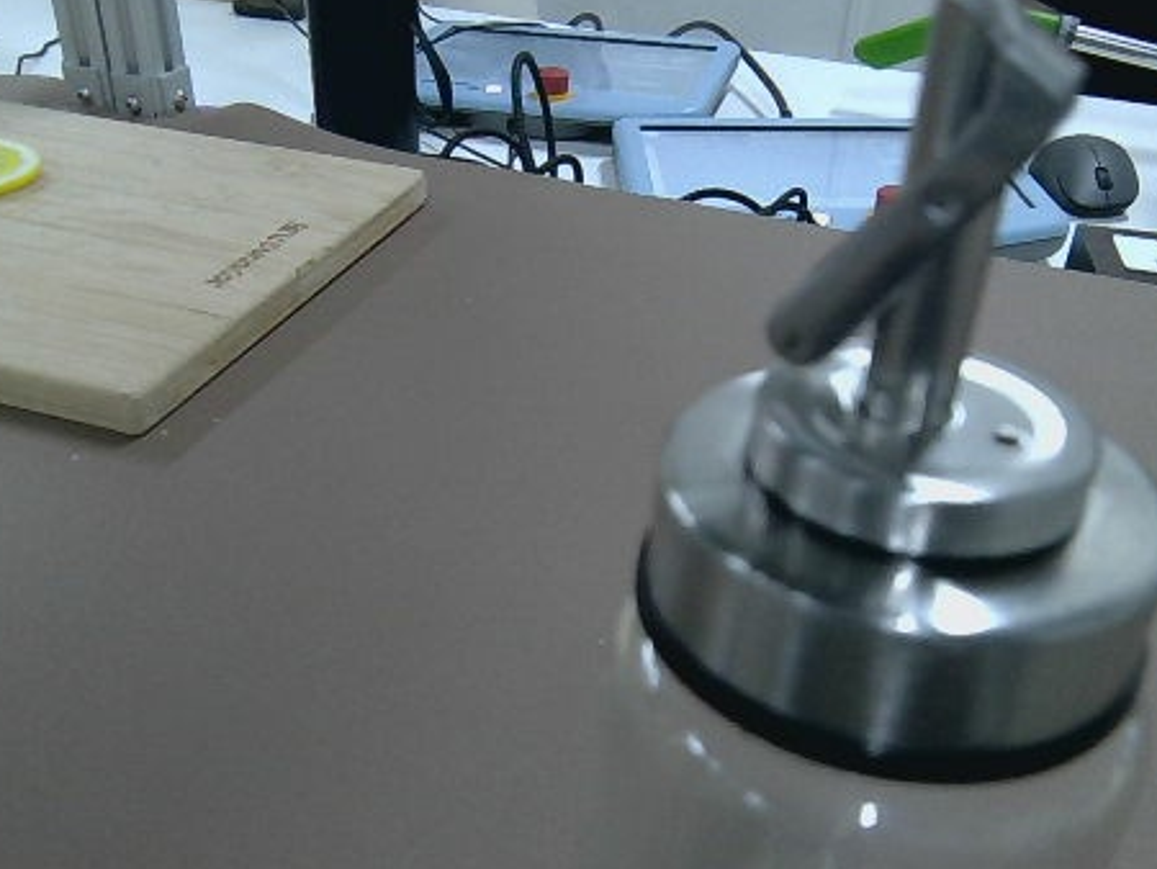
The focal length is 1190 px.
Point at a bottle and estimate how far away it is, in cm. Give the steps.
Location: (872, 764)
Edge pixels: (645, 541), (1149, 616)
Size in pixels = √((1149 - 645)² + (616 - 541)²) = 510 px
Real size ≈ 4.7 cm
Distance from the camera = focal length × real size / size in pixels = 1190 × 4.7 / 510 = 11.0 cm
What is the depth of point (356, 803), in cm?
29.1
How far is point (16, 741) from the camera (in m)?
0.303
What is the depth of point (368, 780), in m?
0.298
